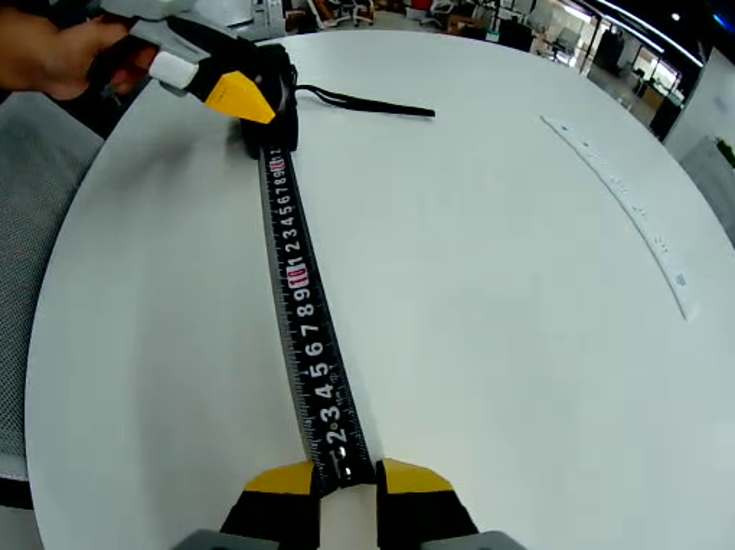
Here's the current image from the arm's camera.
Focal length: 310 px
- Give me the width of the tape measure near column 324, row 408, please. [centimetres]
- 2.3 cm
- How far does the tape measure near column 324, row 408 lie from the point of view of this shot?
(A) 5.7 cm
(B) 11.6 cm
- (B) 11.6 cm
